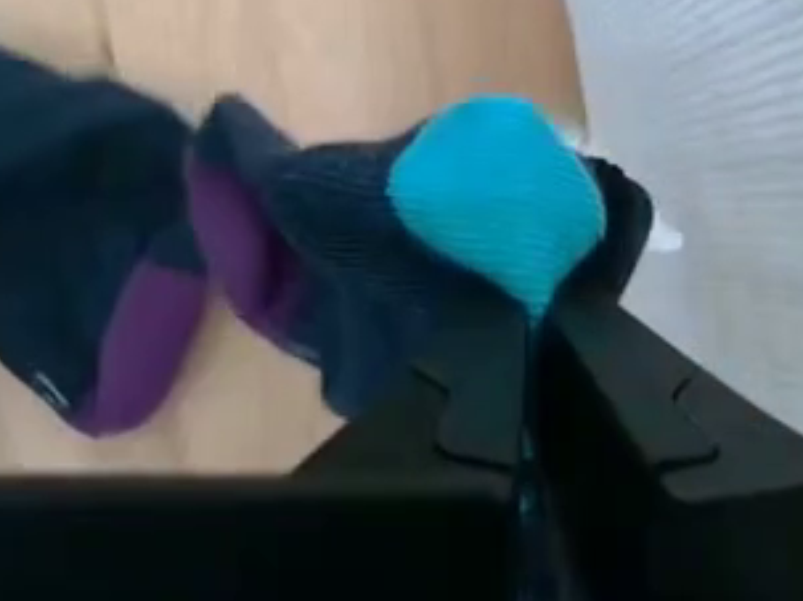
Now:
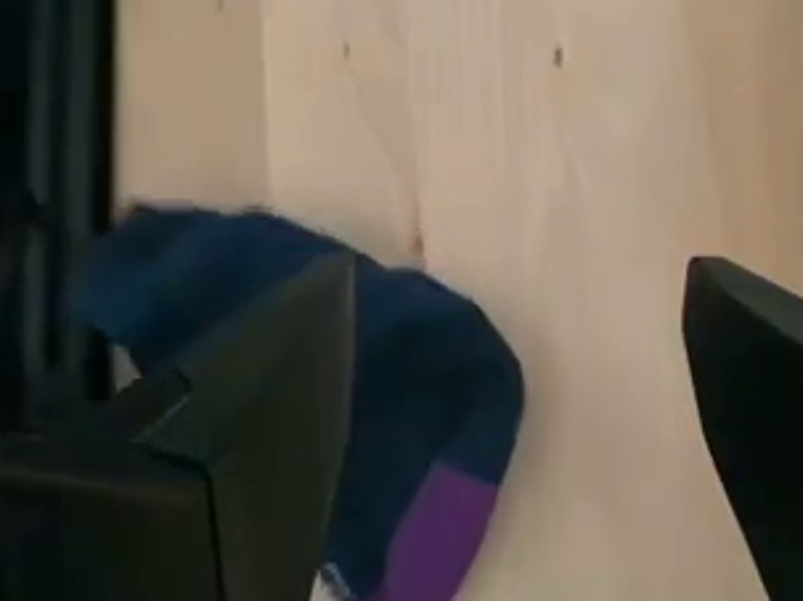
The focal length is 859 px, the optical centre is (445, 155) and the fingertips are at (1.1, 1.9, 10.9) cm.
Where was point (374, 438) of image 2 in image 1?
[70, 245]
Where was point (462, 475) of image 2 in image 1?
[167, 271]
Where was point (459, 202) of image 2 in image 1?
[145, 2]
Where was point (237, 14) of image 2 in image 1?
out of view
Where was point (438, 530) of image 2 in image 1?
[146, 326]
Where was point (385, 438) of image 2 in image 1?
[82, 243]
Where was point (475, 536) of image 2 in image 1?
[186, 329]
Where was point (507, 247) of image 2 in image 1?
[201, 46]
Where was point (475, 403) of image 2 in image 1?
[176, 202]
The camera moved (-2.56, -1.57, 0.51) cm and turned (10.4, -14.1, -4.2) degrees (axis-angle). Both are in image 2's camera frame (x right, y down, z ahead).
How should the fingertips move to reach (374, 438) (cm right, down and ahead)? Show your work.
In image 1: (70, 245)
Lens distortion: small
Without the rotation = (70, 245) rotated by (-10.4, 14.1, 4.2) degrees = (283, 376)
Shift in x = 283 - 374 = -91 px
Pixels from centre = 283 - 445 = -162 px
Depth = (focal length * move right - pixels from centre * move ahead) / shift = (859 * (-2.56) - (-162) * 0.51) / (-91) = (-2199.04 - (-82.62)) / (-91) = -2116.42 / (-91) = 23.3 cm
Right of the camera = (x - centre x) * depth / focal length = (374 - 445) * 23.3 / 859 = -1.9 cm
Down from the camera = (y - centre y) * depth / focal length = (438 - 155) * 23.3 / 859 = 7.7 cm
Offset = (right, down, depth) - fingertips = (-1.9, 7.7, 23.3) - (1.1, 1.9, 10.9) = (-3.0, 5.8, 12.4) cm
Would closing now pinch that exact spot? no
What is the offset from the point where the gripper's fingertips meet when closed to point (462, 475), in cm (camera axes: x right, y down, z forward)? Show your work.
In image 1: (167, 271)
Lens distortion: small
Without the rotation = (167, 271) rotated by (-10.4, 14.1, 4.2) degrees = (368, 413)
Shift in x = 368 - 462 = -94 px
Pixels from centre = 368 - 445 = -77 px
Depth = (focal length * move right - pixels from centre * move ahead) / shift = (859 * (-2.56) - (-77) * 0.51) / (-94) = (-2199.04 - (-39.27)) / (-94) = -2159.77 / (-94) = 23.0 cm
Right of the camera = (x - centre x) * depth / focal length = (462 - 445) * 23.0 / 859 = 0.5 cm
Down from the camera = (y - centre y) * depth / focal length = (475 - 155) * 23.0 / 859 = 8.6 cm
Offset = (right, down, depth) - fingertips = (0.5, 8.6, 23.0) - (1.1, 1.9, 10.9) = (-0.6, 6.7, 12.1) cm
Would closing now pinch that exact spot? no
